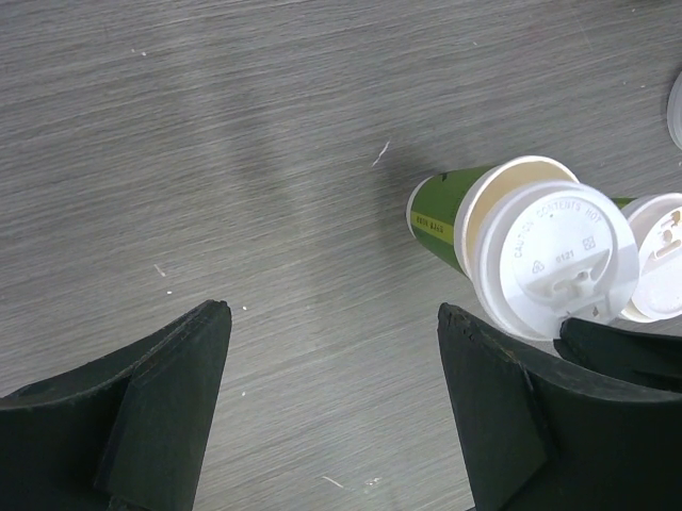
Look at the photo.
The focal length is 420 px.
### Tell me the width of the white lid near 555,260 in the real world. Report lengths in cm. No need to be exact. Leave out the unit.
9

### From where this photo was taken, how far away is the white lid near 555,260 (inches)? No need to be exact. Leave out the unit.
8

